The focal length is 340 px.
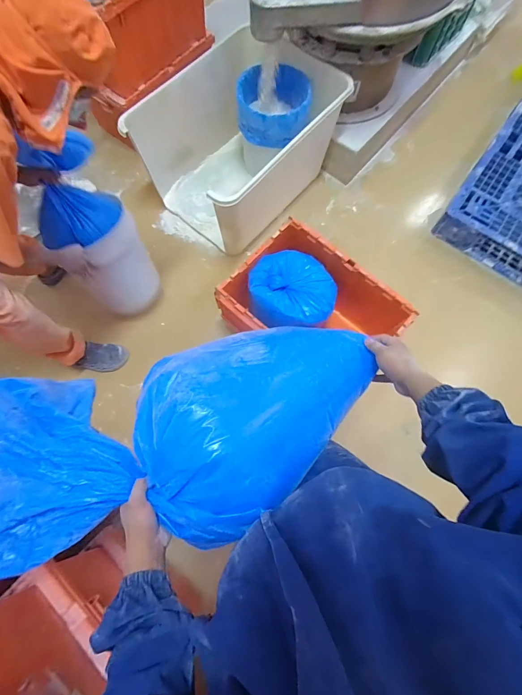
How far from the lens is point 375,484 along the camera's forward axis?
1.465 feet

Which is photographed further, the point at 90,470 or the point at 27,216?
the point at 27,216

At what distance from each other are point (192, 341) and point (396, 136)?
5.248 ft

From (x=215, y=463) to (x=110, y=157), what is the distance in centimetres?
221.7

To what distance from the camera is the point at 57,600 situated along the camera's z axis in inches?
26.80

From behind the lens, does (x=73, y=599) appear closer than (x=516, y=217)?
Yes

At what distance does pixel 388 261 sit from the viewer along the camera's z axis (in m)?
1.621

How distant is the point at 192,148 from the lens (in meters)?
1.577

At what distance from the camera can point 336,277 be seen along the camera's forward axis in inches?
52.58

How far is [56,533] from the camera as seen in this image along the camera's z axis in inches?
19.32

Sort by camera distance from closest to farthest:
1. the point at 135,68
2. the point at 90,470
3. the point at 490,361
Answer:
the point at 90,470 → the point at 135,68 → the point at 490,361

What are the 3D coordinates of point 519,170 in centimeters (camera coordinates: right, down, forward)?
(127.8, -87.7, 166.7)

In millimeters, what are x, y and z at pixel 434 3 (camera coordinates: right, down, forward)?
(646, -1279, 1252)

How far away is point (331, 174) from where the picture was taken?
1.747m

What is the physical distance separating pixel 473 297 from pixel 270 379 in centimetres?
177.3

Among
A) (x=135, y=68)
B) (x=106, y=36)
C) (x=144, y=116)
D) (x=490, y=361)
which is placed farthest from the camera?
(x=490, y=361)

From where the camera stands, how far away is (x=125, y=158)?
82.12 inches

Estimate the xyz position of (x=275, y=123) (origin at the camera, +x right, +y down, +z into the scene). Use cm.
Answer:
(6.2, -95.2, 143.1)

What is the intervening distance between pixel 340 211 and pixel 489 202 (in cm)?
68.7

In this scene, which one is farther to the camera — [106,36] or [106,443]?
[106,36]

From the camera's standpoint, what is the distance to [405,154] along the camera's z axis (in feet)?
6.424

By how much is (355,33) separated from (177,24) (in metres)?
0.856

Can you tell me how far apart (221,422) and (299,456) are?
5.20 inches
